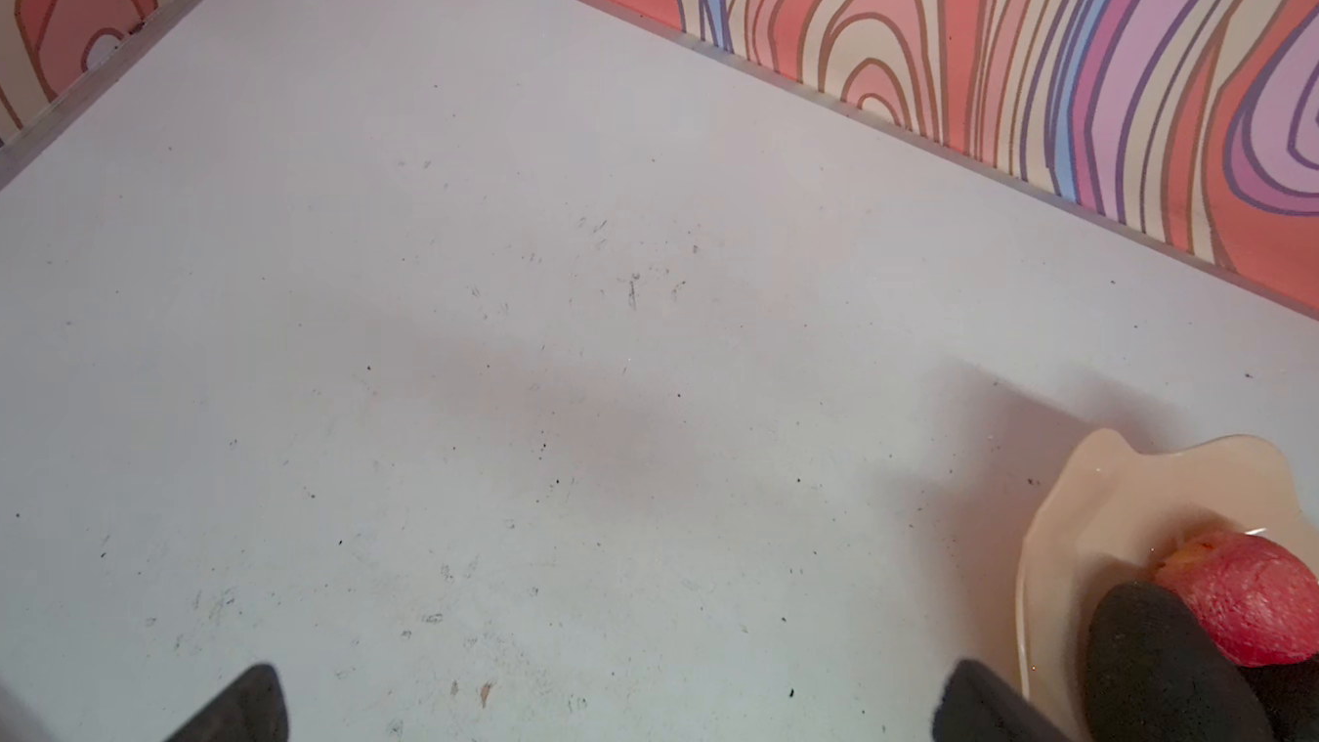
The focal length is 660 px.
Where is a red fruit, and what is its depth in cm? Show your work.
Pixel: (1255, 597)
Opposite edges: (1211, 635), (1294, 556)
Span in pixels = √((1294 − 1211)² + (635 − 556)²) = 115 px
Physical span ≈ 4.8 cm
Distance from the camera = focal length × physical span ÷ span in pixels = 660 × 4.8 ÷ 115 = 27.5 cm
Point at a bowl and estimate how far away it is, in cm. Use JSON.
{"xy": [1124, 503], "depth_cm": 32.4}
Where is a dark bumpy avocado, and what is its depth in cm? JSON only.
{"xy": [1176, 716], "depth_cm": 26.7}
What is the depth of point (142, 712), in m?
0.240
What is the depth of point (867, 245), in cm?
42.3
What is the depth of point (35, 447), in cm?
27.2
